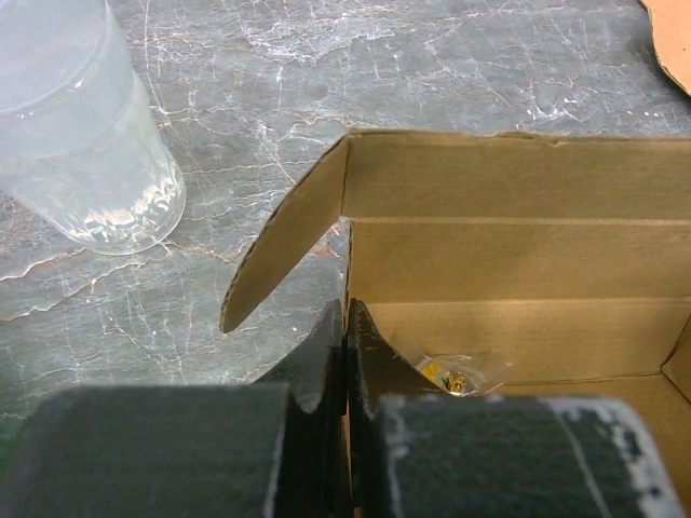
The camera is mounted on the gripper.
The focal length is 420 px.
> Which is closer: pixel (569, 51), pixel (669, 405)?
Pixel (669, 405).
> Which is closer: pixel (450, 33), pixel (191, 373)?
Pixel (191, 373).
> Which is closer: pixel (31, 260), pixel (292, 375)?
Pixel (292, 375).
> distance camera pixel (518, 290)
Use mm. A rough figure will do. Spell it out.
One hundred eighty-one millimetres.
> If you stretched a string from pixel (31, 260) straight to pixel (450, 33), how long would it be? Use mm. A rough figure will do. Spell it out.
Two hundred ninety-one millimetres.
> So how far is pixel (191, 373) from pixel (569, 51)? Use mm. A rough figure will do. Spell it out.
Three hundred twenty-eight millimetres.
